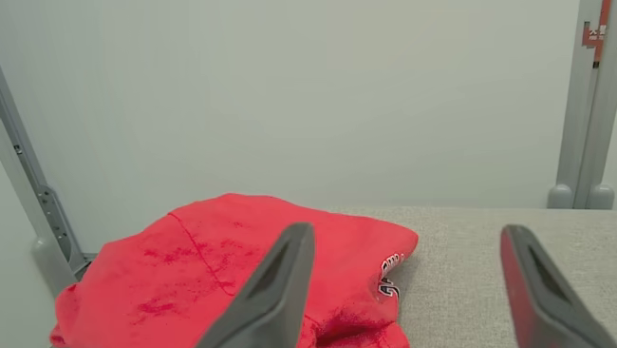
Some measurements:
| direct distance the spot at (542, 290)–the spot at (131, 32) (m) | 0.840 |
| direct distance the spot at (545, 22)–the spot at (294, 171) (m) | 0.467 |
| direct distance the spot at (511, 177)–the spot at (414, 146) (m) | 0.171 |
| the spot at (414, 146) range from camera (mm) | 764 |
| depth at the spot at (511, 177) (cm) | 73.8 |
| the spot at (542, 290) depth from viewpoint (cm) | 7.8 |
